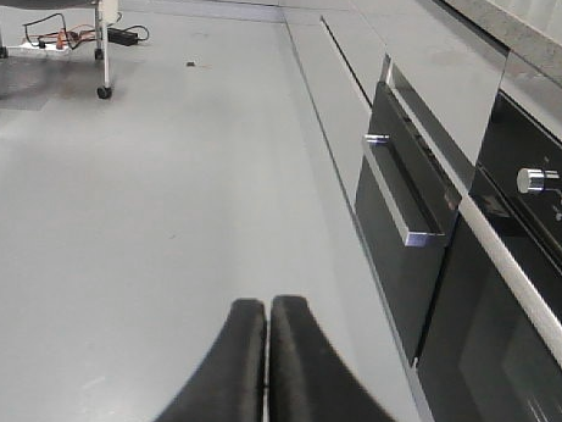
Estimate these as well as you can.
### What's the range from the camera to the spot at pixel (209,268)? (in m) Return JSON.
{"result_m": 1.60}

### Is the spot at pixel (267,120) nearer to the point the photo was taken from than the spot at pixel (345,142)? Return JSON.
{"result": false}

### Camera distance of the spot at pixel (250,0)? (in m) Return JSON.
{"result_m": 3.83}

